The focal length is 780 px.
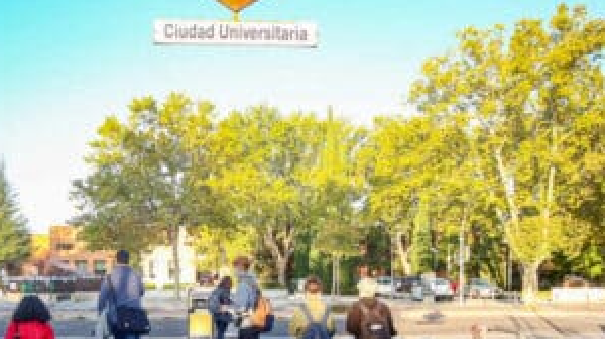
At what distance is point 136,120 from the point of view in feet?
136

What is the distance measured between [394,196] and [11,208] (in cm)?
3127

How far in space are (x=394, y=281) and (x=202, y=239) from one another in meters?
15.2

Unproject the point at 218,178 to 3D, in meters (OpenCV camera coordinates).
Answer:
(-4.74, 0.51, 43.48)

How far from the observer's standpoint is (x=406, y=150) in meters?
44.6

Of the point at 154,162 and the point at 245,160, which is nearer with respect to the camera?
the point at 154,162

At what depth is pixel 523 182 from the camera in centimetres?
4387

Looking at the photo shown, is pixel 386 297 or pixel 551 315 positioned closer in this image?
pixel 551 315

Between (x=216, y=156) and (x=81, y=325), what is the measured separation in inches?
679

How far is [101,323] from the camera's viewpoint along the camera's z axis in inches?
377

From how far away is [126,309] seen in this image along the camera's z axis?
374 inches

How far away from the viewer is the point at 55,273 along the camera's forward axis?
6468cm

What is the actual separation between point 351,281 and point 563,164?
23162 millimetres

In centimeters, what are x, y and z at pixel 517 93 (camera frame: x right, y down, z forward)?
(1073, -379, 4113)

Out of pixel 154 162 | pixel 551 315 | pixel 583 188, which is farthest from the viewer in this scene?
pixel 583 188

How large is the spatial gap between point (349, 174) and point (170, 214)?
61.2 feet

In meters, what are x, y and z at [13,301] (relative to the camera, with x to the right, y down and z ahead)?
(-16.60, 7.56, 42.88)

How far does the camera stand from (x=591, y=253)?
62.8 meters

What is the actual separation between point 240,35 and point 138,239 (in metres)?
36.7

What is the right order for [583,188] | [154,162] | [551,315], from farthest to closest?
[583,188]
[154,162]
[551,315]

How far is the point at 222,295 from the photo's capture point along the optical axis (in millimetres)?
14385

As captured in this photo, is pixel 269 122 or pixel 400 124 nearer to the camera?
pixel 400 124

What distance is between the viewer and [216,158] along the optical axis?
42454 millimetres
